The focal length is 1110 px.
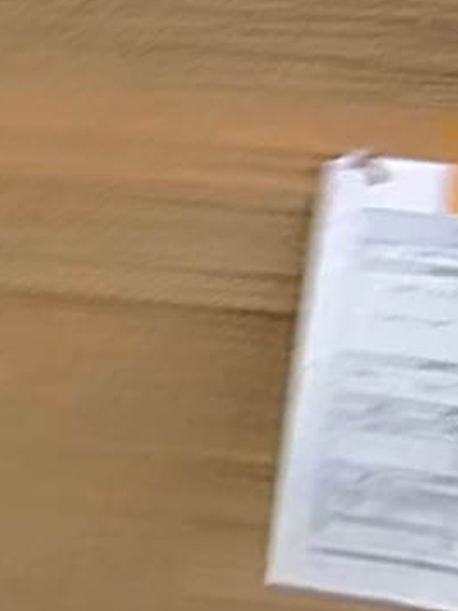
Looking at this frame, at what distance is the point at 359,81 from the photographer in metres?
0.462

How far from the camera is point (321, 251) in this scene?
46.4 cm

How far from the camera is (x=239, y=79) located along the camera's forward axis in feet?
1.490

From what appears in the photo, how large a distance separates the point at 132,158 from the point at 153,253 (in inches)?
2.05

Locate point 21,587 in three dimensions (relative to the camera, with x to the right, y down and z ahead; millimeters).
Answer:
(-137, 184, 749)

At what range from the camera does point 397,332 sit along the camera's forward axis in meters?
0.483

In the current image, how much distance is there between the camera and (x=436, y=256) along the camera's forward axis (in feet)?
1.531

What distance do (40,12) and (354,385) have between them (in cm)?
20.8

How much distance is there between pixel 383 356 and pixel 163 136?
13.4cm

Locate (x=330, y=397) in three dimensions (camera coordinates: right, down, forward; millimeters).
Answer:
(44, 40, 495)

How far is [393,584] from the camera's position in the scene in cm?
53.4

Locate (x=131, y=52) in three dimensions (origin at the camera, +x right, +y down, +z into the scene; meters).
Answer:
(-0.040, -0.103, 0.443)

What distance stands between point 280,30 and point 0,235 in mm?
155

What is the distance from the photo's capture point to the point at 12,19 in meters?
0.432

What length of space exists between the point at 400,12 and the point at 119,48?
0.379 feet

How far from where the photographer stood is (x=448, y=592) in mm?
534

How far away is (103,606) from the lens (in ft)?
2.525
